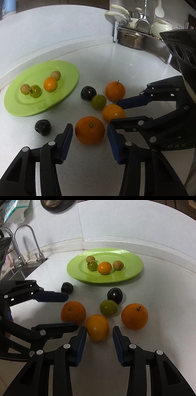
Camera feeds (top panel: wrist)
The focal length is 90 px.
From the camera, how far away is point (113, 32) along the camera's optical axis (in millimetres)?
523

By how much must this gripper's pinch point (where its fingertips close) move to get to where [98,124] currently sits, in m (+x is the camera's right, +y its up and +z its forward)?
(0.012, 0.008, -0.016)

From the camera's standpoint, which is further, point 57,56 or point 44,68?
point 57,56

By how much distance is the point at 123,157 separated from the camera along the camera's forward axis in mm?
63

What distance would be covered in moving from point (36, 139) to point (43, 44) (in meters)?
0.331

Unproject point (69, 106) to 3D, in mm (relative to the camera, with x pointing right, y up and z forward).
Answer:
(-53, -16, 166)

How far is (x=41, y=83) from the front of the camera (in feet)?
0.668

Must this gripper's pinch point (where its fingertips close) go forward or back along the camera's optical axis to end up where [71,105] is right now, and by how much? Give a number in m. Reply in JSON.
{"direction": "forward", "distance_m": 0.040}

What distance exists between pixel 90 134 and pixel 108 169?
57 millimetres

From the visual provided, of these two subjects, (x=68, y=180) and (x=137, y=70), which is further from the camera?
(x=137, y=70)

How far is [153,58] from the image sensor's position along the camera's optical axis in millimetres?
445

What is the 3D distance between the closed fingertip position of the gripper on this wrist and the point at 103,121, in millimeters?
30

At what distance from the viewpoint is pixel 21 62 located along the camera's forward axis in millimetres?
227

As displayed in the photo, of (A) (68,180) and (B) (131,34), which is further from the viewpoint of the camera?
(B) (131,34)

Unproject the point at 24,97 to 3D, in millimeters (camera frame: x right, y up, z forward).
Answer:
(-170, 3, 167)

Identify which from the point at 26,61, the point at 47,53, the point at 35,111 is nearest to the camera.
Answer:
the point at 35,111

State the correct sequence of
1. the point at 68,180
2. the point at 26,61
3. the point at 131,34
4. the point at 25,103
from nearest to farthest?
the point at 68,180 → the point at 25,103 → the point at 26,61 → the point at 131,34

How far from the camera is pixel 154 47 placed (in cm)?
54.1

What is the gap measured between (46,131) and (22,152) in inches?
2.62

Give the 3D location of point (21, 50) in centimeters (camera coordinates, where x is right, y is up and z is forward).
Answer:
(-25.8, 17.3, 20.5)

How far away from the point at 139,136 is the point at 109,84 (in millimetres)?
108

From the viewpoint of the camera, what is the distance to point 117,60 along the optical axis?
1.087 feet

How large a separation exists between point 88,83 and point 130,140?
0.150 m

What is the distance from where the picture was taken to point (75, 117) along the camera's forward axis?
15.0 centimetres

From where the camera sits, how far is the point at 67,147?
7.6 cm

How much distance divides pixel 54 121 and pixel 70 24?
391 mm

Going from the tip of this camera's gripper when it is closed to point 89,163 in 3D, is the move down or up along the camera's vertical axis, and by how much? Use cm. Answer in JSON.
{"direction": "down", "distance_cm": 4.6}
